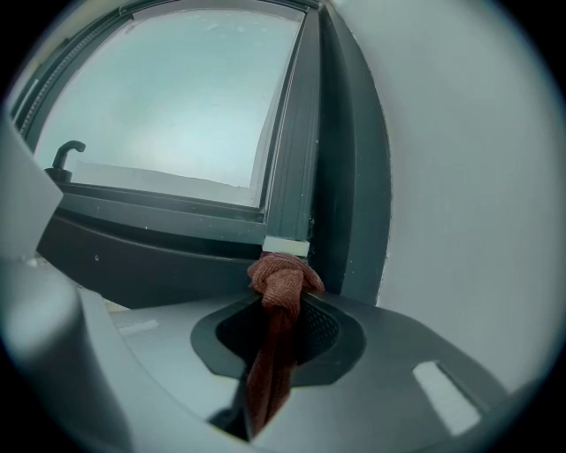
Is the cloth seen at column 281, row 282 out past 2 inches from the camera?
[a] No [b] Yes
b
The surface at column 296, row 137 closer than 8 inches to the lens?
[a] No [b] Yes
b
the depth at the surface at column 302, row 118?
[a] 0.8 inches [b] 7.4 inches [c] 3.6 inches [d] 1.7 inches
c
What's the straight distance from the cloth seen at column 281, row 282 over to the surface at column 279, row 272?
0.3 inches
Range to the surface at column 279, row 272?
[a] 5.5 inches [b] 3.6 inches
b
